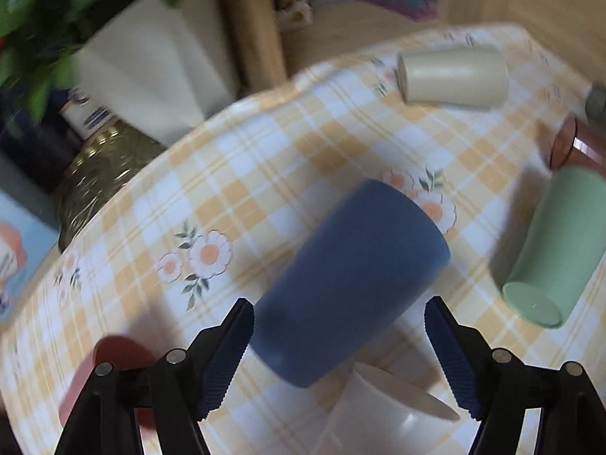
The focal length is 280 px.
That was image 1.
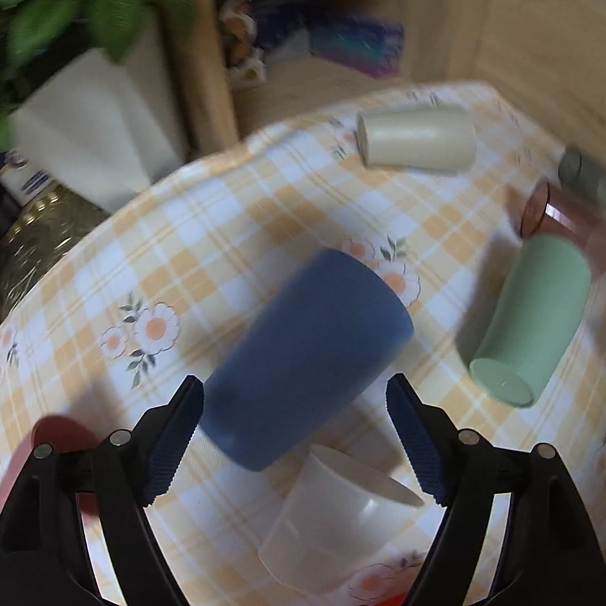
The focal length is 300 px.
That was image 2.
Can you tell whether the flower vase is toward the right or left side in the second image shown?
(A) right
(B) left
(B)
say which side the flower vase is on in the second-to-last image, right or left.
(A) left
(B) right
(A)
